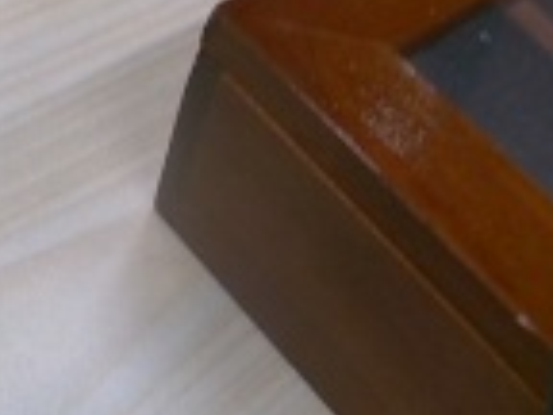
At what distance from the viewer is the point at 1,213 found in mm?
181

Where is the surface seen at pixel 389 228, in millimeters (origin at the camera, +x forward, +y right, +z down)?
(148, 19, 4)

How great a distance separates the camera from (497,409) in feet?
0.471

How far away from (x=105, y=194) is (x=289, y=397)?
0.063 m

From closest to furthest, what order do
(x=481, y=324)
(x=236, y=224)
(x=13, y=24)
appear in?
(x=481, y=324), (x=236, y=224), (x=13, y=24)

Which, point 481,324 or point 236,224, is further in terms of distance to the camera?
point 236,224

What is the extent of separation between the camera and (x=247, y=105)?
0.160m

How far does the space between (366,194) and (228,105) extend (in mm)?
33

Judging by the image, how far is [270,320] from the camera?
0.180 m

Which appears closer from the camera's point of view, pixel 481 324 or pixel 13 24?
pixel 481 324

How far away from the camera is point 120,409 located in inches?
6.44

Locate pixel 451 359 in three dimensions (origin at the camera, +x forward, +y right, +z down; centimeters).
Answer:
(15.0, 3.0, 2.7)

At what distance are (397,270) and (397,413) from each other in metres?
0.032

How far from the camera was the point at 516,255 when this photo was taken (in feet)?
0.452

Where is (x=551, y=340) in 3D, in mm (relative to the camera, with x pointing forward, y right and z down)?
(124, 39, 19)

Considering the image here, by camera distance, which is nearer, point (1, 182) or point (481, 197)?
point (481, 197)

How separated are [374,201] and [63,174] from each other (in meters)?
0.079

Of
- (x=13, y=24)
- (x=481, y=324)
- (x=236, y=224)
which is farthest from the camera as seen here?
(x=13, y=24)

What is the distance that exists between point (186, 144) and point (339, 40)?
3.8cm

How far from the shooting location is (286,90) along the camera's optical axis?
0.502 feet

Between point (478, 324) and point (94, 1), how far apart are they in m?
0.138

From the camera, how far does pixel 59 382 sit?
0.534ft

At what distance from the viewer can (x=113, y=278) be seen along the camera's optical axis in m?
0.180
